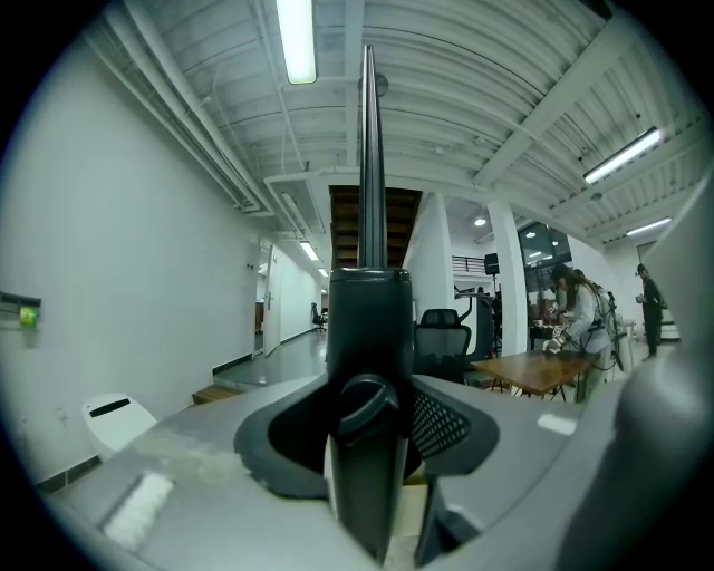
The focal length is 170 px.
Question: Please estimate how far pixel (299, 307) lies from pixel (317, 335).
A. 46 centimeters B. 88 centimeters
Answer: B. 88 centimeters

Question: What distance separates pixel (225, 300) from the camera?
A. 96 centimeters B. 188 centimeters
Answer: B. 188 centimeters

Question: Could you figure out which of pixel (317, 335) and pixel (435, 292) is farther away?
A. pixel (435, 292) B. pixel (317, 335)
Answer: B. pixel (317, 335)

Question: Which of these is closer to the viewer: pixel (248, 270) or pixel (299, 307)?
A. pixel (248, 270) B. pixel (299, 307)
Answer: A. pixel (248, 270)

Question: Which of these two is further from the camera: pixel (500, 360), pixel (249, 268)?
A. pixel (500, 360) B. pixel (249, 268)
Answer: B. pixel (249, 268)

